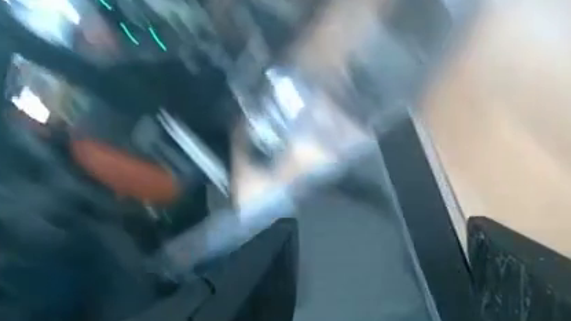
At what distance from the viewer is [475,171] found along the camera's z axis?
0.933ft

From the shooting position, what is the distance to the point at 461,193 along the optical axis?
28.7 centimetres

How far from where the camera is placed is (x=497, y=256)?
0.281 feet

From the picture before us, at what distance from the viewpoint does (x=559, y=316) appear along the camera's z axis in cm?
6.6

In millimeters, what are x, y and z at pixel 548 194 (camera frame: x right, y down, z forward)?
(145, 19, 229)

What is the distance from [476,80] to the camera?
32.3 centimetres

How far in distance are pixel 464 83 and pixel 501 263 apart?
28.0 cm

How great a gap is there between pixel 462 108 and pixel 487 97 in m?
0.022

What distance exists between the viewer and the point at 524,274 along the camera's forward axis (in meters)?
0.076

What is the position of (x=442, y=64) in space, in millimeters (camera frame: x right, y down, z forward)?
(136, -83, 372)

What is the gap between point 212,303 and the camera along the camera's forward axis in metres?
0.066

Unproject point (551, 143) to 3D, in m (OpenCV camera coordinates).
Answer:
(0.155, -0.010, 0.242)

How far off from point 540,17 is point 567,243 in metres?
0.170

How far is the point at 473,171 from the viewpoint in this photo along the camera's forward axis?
286mm

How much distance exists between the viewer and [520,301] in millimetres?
77
